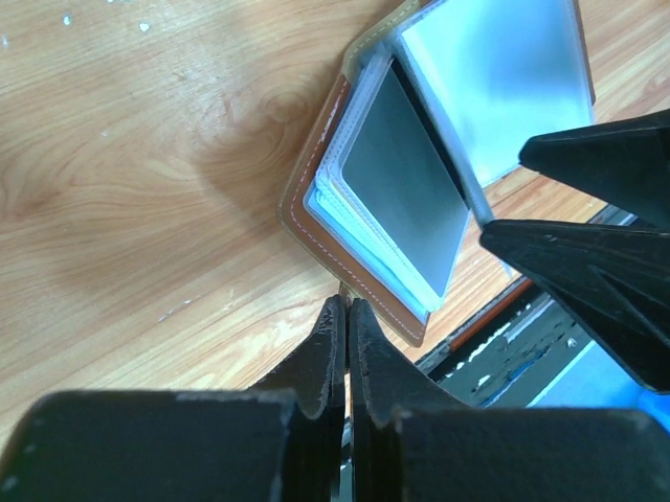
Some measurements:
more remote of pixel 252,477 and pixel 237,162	pixel 237,162
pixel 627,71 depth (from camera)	272 millimeters
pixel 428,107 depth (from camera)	168 millimeters
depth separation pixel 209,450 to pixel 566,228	108 millimeters
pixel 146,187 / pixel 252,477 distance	126 millimeters
